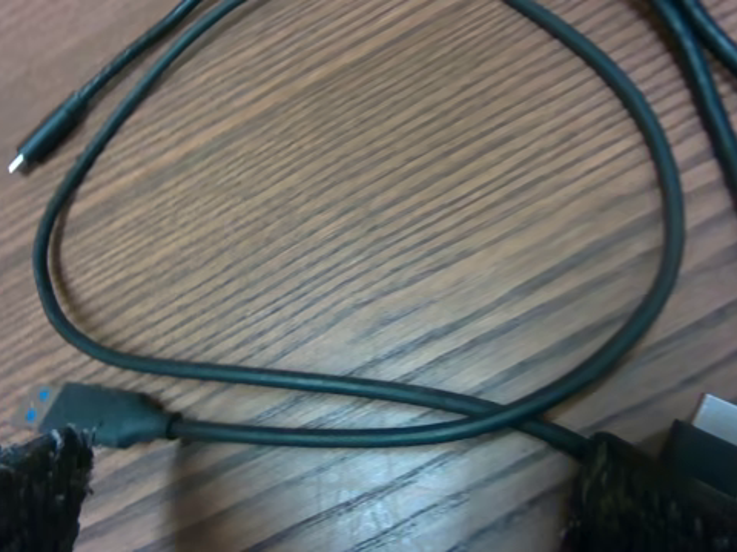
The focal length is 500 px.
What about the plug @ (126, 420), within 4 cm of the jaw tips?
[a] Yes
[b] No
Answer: b
